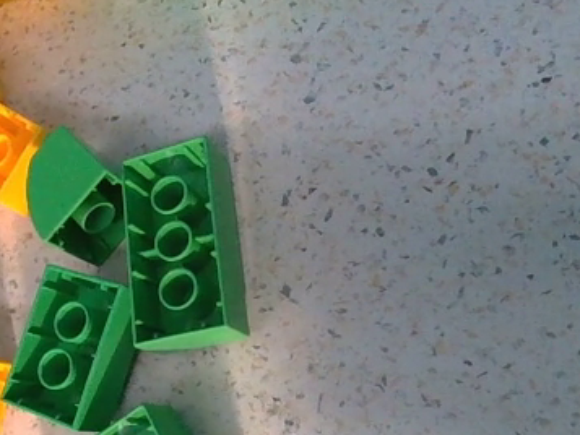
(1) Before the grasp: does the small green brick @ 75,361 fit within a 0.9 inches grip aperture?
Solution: No.
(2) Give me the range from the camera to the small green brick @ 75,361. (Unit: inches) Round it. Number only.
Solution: 8
